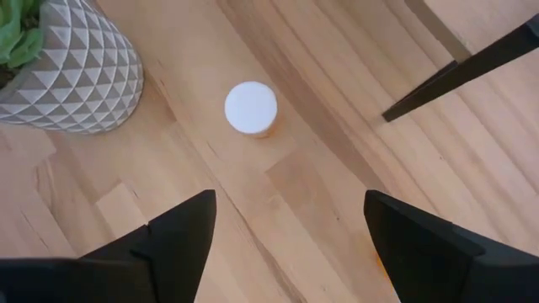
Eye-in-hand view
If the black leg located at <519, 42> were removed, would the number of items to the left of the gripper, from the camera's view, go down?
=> no
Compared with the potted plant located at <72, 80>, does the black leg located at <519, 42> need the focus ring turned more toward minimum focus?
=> yes
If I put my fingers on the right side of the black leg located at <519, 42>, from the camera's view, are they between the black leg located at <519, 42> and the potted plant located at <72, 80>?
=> no
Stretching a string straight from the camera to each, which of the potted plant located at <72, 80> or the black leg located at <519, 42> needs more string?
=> the potted plant
